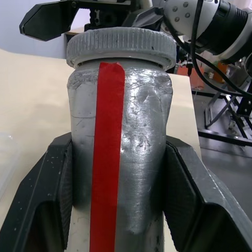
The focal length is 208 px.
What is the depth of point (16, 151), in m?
0.29
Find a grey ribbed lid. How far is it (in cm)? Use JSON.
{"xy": [121, 46], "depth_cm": 7.3}
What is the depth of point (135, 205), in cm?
7.1
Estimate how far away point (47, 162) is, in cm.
7.1
